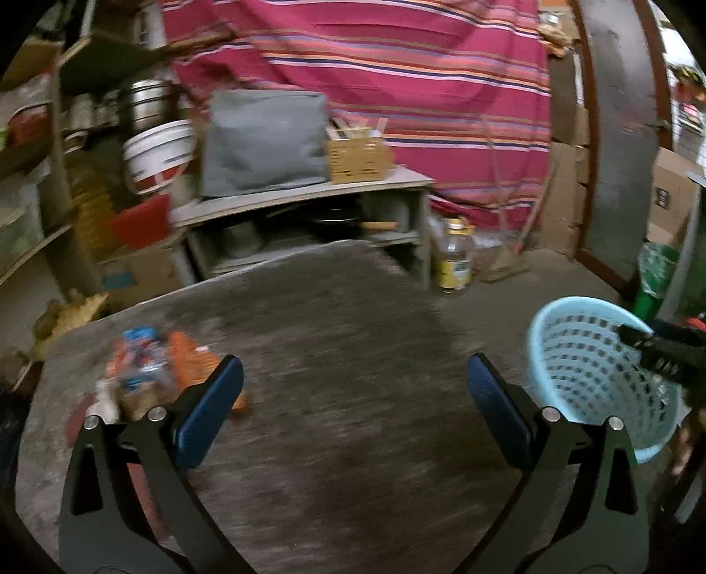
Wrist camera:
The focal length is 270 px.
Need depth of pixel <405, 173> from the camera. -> About 33.3in.
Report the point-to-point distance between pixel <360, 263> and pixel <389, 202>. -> About 19.5in.
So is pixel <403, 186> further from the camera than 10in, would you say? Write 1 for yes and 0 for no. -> 1
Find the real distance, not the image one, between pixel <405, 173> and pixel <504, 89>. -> About 33.5in.
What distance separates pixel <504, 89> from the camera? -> About 37.5in.
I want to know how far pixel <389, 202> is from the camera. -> About 33.6in.
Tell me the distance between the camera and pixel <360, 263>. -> About 16.9in.
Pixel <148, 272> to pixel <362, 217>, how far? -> About 26.4in.
